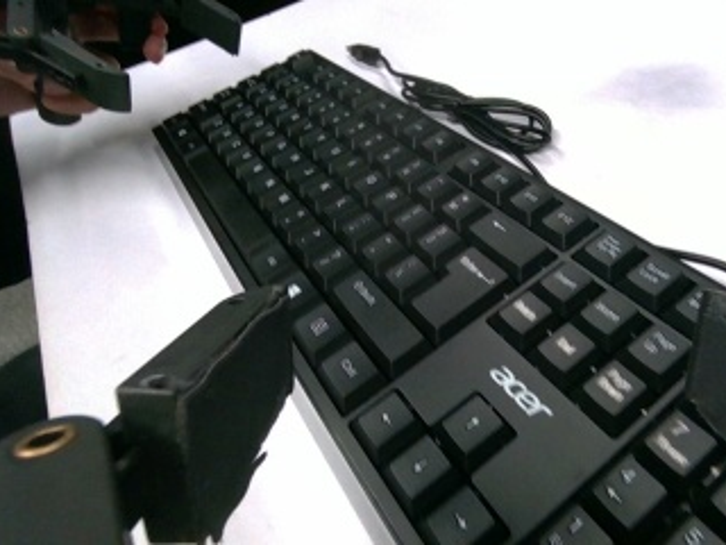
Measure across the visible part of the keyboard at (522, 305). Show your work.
True size ~ 12.8 cm
Opposite edges: (324, 421), (640, 237)
Size in the image = sqrt((640 - 324)**2 + (421 - 237)**2) = 366 px
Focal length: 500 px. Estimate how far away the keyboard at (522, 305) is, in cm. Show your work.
Depth = focal length * true size / size in the image = 500 * 12.8 / 366 = 17.5 cm
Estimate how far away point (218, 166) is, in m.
0.28
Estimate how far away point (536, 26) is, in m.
0.37
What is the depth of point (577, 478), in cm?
13.1
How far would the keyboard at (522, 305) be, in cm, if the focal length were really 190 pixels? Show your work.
Depth = focal length * true size / size in the image = 190 * 12.8 / 366 = 6.6 cm
